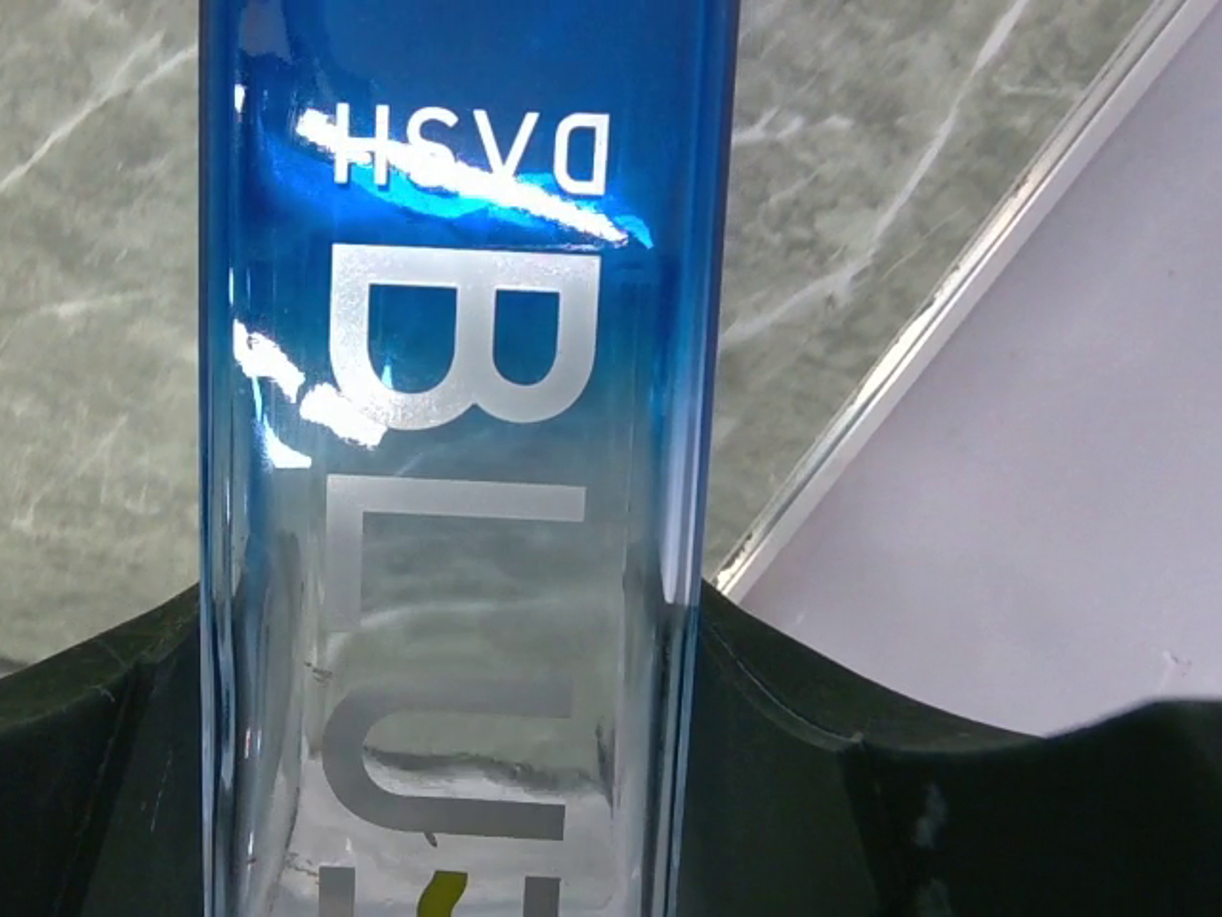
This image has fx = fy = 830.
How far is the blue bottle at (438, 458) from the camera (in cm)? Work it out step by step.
Physical size ≈ 5.7 cm
Edge pixels: (205, 458), (703, 458)
Size in pixels = 703 - 205 = 498 px
Distance from the camera = focal length * physical size / size in pixels = 830 * 5.7 / 498 = 9.5 cm
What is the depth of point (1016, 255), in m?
0.27
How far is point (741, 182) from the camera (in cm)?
22.7
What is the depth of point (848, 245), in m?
0.24
